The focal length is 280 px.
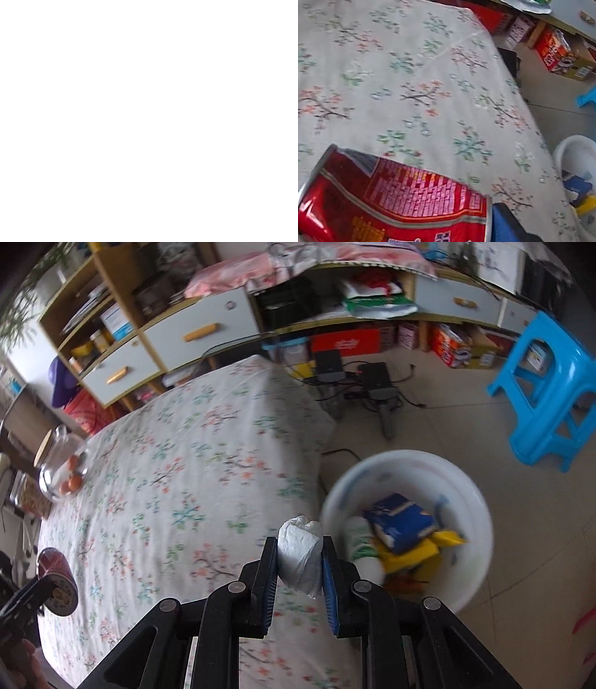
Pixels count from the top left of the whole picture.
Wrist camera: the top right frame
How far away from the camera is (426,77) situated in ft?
1.077

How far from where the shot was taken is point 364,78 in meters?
0.289

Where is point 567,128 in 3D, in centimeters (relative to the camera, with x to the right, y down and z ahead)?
(46.8, 2.4, 100.4)

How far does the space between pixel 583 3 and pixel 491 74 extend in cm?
88.9

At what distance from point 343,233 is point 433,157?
0.182 meters

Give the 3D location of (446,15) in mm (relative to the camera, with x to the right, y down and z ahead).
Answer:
(4, -172, 431)

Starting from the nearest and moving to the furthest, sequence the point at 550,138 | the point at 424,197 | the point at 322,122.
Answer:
the point at 424,197 < the point at 322,122 < the point at 550,138

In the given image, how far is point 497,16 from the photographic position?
3.434 feet

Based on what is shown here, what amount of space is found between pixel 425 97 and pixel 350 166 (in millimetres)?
209

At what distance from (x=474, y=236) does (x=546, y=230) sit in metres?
0.222

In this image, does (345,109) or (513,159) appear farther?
(513,159)

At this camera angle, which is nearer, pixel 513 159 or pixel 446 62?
pixel 513 159

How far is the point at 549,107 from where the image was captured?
3.346 feet

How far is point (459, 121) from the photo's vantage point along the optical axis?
1.025 ft

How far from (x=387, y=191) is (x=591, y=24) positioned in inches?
50.95

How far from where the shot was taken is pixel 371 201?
100 mm

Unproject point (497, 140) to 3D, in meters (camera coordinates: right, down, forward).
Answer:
(0.059, 0.022, 0.322)

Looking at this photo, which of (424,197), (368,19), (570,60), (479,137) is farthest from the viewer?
(570,60)

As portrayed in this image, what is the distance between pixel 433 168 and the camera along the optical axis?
263 millimetres

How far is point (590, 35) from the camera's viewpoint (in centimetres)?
115.6

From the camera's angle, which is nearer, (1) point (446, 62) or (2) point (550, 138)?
(1) point (446, 62)

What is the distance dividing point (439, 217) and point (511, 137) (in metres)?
0.247

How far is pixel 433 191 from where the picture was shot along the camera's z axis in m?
0.111
